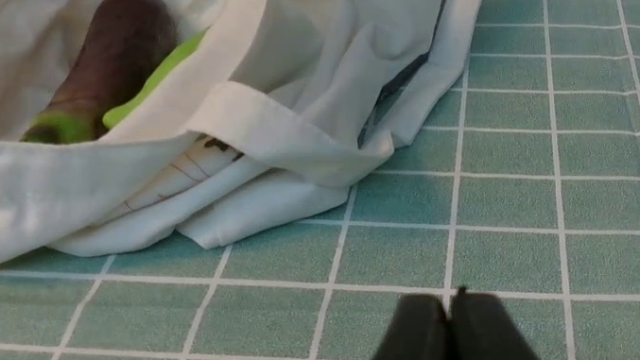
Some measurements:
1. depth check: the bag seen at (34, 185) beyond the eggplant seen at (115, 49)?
No
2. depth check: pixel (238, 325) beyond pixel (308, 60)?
No
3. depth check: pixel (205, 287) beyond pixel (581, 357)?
Yes
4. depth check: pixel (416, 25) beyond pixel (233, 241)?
Yes
